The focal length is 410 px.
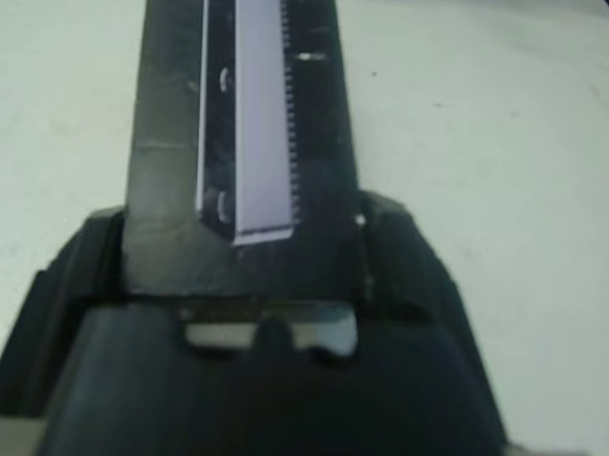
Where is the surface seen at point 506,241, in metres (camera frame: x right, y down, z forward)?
(0.071, 0.005, 0.159)

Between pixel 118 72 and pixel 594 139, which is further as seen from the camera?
pixel 594 139

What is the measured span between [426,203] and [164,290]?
10.9 cm

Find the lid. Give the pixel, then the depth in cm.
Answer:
(241, 115), 10.5 cm

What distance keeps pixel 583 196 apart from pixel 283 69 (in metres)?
0.14

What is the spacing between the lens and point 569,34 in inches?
10.61

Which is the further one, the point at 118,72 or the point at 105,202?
the point at 118,72

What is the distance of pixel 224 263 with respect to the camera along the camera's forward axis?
8.8 cm

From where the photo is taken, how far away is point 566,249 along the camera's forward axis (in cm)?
16.5

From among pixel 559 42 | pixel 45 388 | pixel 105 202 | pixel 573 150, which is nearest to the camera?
pixel 45 388

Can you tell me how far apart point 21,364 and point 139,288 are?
2.8 centimetres

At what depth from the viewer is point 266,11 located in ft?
0.40

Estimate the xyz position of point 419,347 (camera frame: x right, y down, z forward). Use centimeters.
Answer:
(1.6, 1.7, 5.9)

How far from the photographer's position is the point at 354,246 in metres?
0.10

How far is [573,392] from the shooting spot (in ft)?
0.43

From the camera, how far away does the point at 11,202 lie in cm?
10.7

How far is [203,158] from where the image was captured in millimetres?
98
